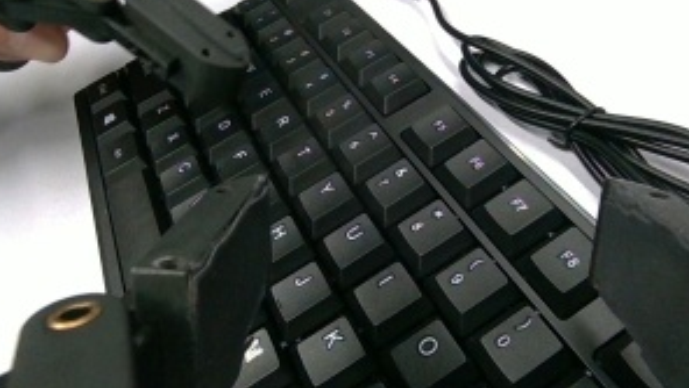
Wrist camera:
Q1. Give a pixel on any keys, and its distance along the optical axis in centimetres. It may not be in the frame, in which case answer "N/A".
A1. x=354, y=240, 14.0 cm

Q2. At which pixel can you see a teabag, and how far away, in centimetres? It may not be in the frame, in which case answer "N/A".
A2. N/A

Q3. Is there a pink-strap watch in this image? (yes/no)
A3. no

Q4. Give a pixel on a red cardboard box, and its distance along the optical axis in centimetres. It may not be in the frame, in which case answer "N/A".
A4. N/A

